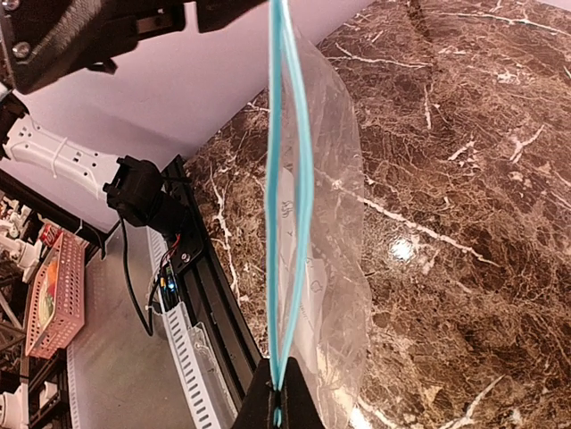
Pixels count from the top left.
farthest of the spot at column 149, row 244 and the spot at column 261, row 229 = the spot at column 149, row 244
the spot at column 441, row 46 camera distance = 38.3 centimetres
camera-to-spot at column 260, row 310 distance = 34.2 centimetres
the spot at column 83, row 86 z distance from camera = 47.7 centimetres
the spot at column 388, row 103 vs the spot at column 190, row 71 nearer camera = the spot at column 388, row 103
straight-line distance the spot at column 83, row 86 to the spot at column 149, row 244 = 34.1 centimetres
distance from the spot at column 260, row 310 to the spot at column 261, row 229 = 11.1 centimetres
